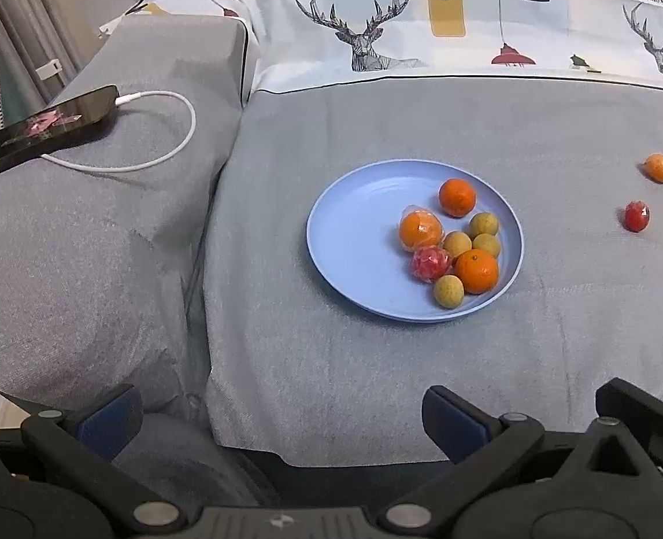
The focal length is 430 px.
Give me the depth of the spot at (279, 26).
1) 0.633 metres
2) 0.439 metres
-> 1
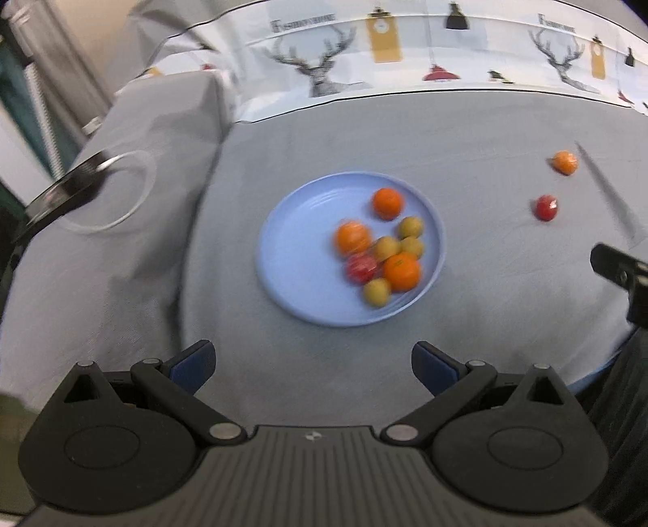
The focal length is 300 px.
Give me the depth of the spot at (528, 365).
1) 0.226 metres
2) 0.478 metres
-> 1
